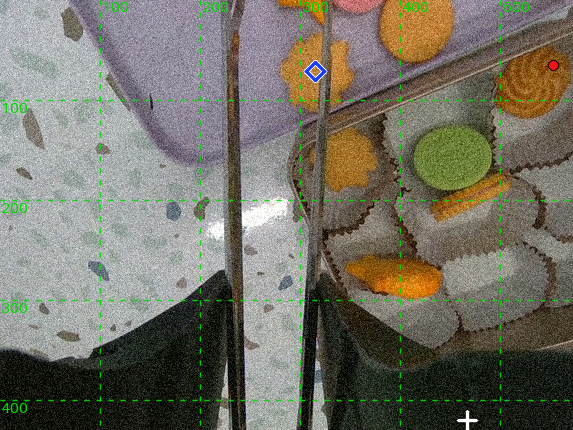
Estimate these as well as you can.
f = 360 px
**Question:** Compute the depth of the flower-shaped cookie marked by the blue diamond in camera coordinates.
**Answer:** ~21.1 cm

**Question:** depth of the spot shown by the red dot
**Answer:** ~20.2 cm

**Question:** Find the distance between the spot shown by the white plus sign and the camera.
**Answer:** ~3.1 cm

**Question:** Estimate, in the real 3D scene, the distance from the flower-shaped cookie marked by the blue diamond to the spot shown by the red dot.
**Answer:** ~13.8 cm

